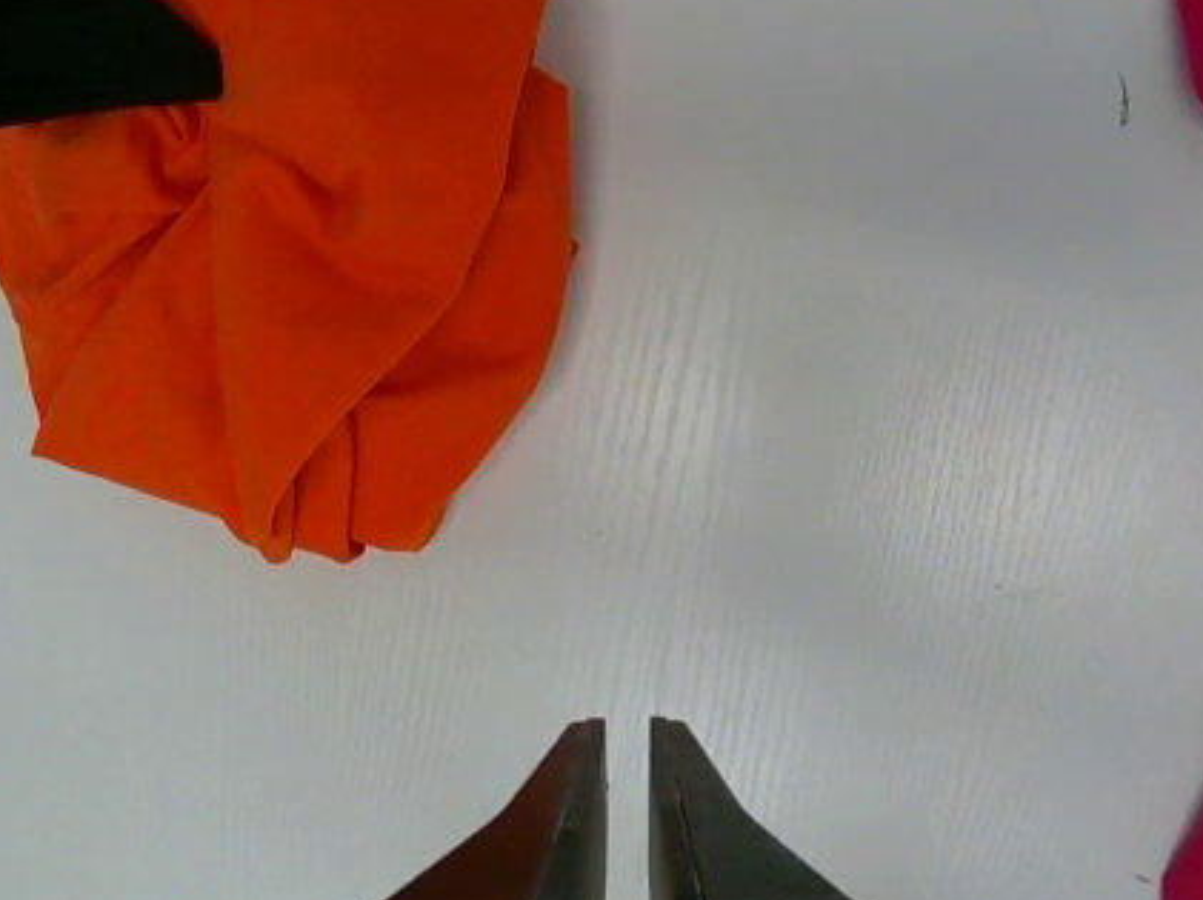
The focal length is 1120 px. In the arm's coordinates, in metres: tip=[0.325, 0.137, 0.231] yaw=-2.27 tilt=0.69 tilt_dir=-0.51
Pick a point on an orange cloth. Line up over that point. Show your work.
Orange cloth: at (290, 290)
Going straight down, the gripper lands at: (734, 525)
Gap right in the picture: about -0.113 m
Gap up in the picture: about 0.071 m
Picture right, in the arm's axes = (cos(yaw), sin(yaw)) = (cos(-2.27), sin(-2.27)) = (-0.644, -0.765)
Picture up, in the arm's axes = (-sin(yaw), cos(yaw)) = (0.765, -0.644)
Move = gap right * picture right + gap up * picture up = -0.113 * (-0.644, -0.765) + 0.071 * (0.765, -0.644) = (0.127, 0.041) m
Goal = tip + move = (0.325, 0.137) + (0.127, 0.041) = (0.452, 0.178) m
Length of the move = sqrt(0.127^2 + 0.041^2) = 0.133 m
Lined up to begin with (within 0.02 m)? 0.133 >= 0.02, so no
